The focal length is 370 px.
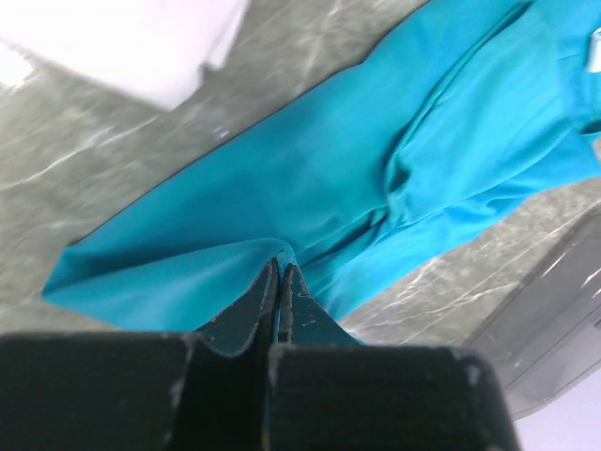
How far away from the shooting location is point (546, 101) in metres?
0.278

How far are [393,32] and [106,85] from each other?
0.151 metres

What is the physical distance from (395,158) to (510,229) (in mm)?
225

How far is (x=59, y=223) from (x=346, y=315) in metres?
0.270

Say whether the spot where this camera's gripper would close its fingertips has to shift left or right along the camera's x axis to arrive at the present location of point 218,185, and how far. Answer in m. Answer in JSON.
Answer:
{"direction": "left", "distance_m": 0.042}

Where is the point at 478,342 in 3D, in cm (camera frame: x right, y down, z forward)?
(28.0, 17.9, 57.0)

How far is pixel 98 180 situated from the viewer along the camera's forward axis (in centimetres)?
19.4

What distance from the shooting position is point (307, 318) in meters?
0.089

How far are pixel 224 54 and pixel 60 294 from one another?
0.541ft

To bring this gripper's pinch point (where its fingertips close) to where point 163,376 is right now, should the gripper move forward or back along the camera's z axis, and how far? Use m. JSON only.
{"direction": "back", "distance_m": 0.118}

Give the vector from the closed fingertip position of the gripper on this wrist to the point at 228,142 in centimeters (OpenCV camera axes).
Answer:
(-3.4, -6.6, 5.8)

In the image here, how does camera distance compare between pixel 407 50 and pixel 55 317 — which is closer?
pixel 407 50

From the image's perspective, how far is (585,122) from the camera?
0.307m

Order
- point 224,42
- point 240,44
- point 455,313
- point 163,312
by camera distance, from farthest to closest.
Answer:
point 455,313 → point 163,312 → point 240,44 → point 224,42

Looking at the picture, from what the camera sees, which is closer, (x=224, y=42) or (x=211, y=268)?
(x=224, y=42)

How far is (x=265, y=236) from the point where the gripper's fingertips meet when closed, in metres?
0.099

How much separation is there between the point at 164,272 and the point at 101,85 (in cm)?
10.5

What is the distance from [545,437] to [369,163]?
0.750 meters

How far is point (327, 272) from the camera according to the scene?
0.924 feet

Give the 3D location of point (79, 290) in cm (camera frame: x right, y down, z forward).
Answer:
(-12.9, 3.7, 21.3)

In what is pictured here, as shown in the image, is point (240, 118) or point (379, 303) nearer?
point (240, 118)

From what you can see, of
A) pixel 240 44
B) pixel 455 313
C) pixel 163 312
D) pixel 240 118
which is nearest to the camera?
pixel 240 44

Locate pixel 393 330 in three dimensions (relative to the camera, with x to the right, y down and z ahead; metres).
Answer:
(0.115, 0.124, 0.444)

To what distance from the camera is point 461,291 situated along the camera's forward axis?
1.463ft

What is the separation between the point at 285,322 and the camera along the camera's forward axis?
8.8 cm

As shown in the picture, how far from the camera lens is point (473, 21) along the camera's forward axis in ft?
0.705

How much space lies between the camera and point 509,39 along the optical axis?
0.754ft
